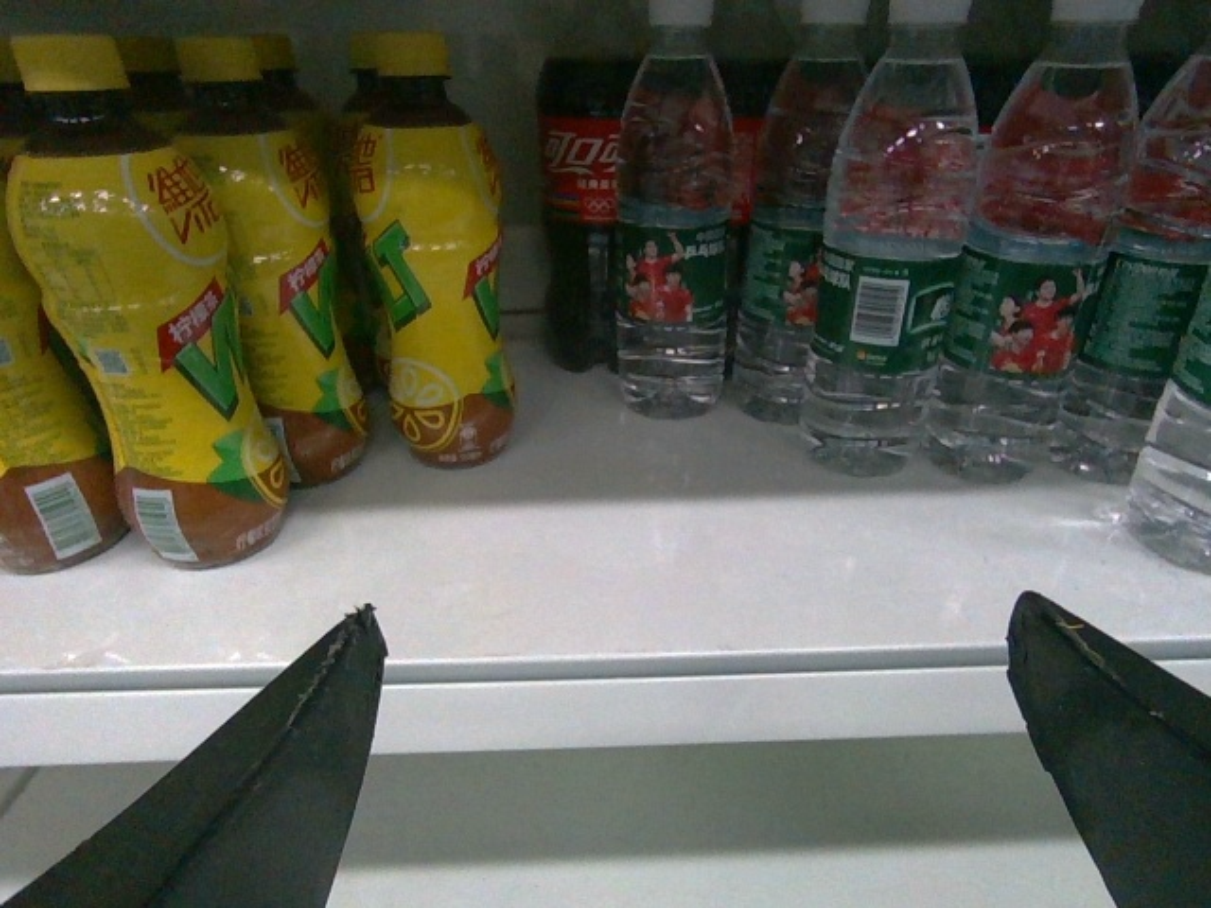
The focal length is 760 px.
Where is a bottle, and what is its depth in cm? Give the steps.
Location: (901, 180)
Endpoints: (826, 224), (962, 245)
Size in the image = √((962 − 826)² + (245 − 224)²) = 138 px
Actual size ≈ 6.1 cm
Distance from the camera = focal length × actual size ÷ size in the image = 760 × 6.1 ÷ 138 = 33.6 cm
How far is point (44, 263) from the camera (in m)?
0.251
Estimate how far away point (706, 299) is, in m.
0.419
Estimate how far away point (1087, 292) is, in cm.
33.8
